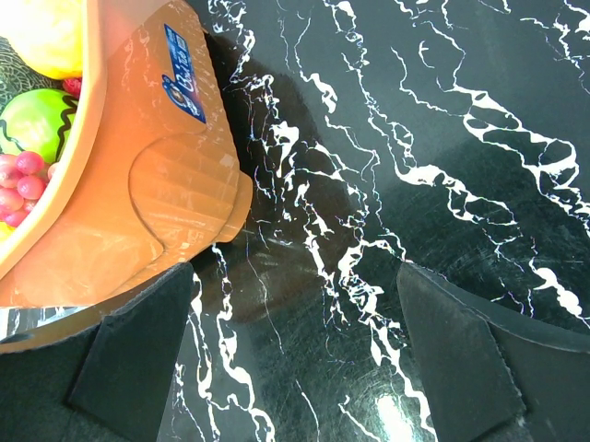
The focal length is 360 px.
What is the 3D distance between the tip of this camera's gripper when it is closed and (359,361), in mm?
135

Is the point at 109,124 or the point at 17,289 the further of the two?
the point at 17,289

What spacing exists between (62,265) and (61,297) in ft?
0.185

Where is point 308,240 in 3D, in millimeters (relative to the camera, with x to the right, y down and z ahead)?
(8, 13, 300)

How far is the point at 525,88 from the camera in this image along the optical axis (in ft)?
0.747

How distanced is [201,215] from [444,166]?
19.1 centimetres

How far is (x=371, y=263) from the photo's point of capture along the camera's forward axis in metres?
0.263

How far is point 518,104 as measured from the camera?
0.749 feet

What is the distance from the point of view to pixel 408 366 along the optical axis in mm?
232

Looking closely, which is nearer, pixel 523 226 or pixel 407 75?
pixel 523 226

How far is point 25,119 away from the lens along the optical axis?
289mm

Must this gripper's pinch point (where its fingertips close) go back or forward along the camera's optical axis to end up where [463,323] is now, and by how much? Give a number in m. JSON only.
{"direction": "back", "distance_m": 0.057}

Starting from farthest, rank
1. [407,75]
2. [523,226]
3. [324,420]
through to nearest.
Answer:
[407,75] → [324,420] → [523,226]

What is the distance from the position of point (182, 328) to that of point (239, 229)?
21.5 centimetres

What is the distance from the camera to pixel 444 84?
261 millimetres

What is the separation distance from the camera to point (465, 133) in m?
0.244

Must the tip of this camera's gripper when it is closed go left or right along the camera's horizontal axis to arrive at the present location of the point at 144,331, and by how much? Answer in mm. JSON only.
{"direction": "left", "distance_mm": 43}

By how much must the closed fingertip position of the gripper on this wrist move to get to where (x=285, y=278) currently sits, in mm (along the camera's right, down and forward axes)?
(-9, 26, 156)

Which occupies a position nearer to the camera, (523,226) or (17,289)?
(523,226)

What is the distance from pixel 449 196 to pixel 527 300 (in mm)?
78

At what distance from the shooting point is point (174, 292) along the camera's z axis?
0.421ft

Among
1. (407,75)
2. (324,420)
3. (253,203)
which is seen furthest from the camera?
(253,203)

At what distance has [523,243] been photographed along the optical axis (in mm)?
210

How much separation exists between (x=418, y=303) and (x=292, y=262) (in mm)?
183

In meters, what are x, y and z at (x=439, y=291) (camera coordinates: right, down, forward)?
(0.043, 0.020, 0.110)

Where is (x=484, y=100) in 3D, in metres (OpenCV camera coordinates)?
(0.125, -0.084, 0.242)

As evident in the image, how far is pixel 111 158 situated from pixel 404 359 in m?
0.226
